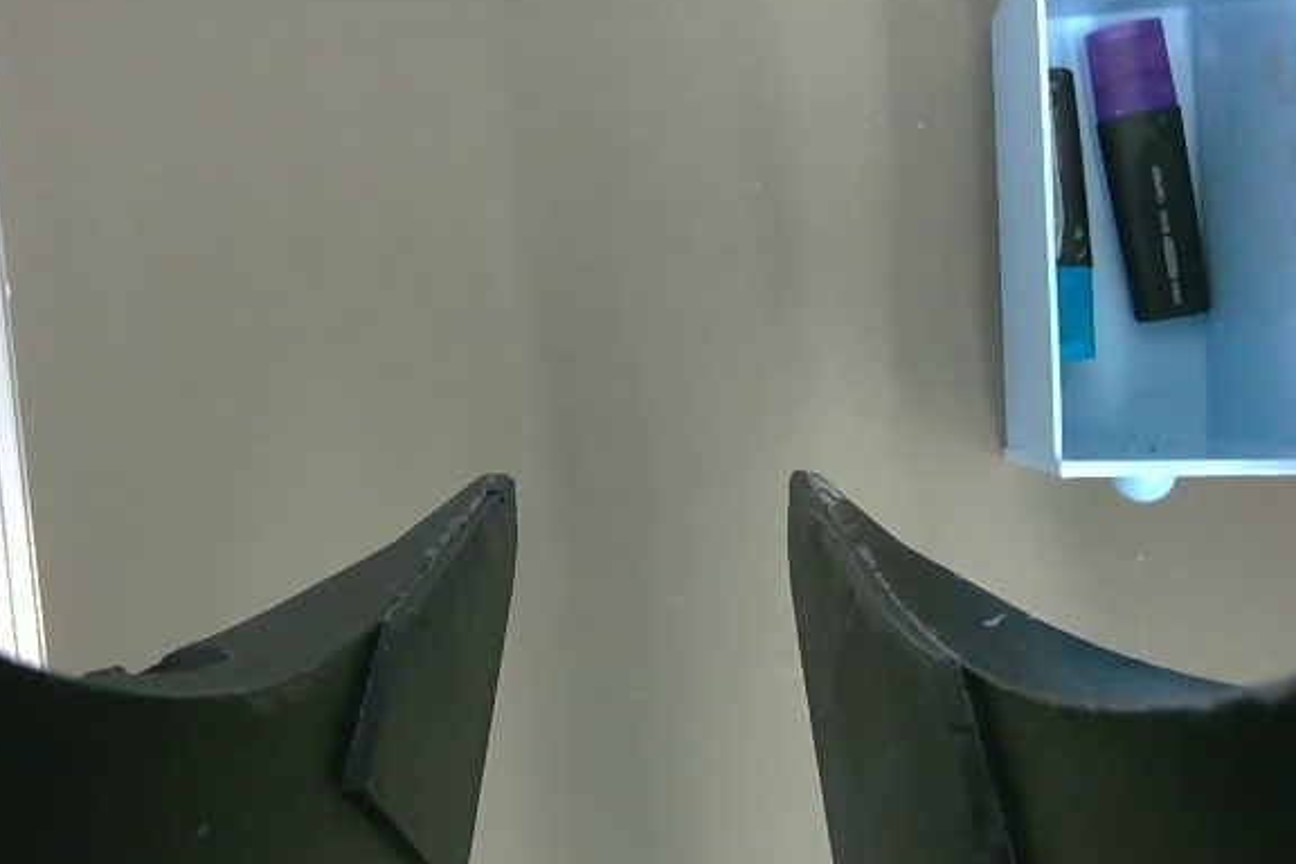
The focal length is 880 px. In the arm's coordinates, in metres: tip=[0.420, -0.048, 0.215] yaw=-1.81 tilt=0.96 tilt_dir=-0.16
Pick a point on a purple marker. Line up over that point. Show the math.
Purple marker: at (1137, 109)
Spot straight below the gripper: (705, 473)
Error right in the picture ≈ 0.153 m
Error up in the picture ≈ 0.126 m
Picture right, in the arm's axes = (cos(yaw), sin(yaw)) = (cos(-1.81), sin(-1.81)) = (-0.237, -0.972)
Picture up, in the arm's axes = (-sin(yaw), cos(yaw)) = (0.972, -0.237)
Move = error right × picture right + error up × picture up = 0.153 × (-0.237, -0.972) + 0.126 × (0.972, -0.237) = (0.086, -0.179) m
Target = tip + move = (0.420, -0.048) + (0.086, -0.179) = (0.506, -0.227) m
Distance to move = √(0.086² + (-0.179)²) = 0.199 m
Lined up already (within 0.02 m)? 0.199 ≥ 0.02, so no
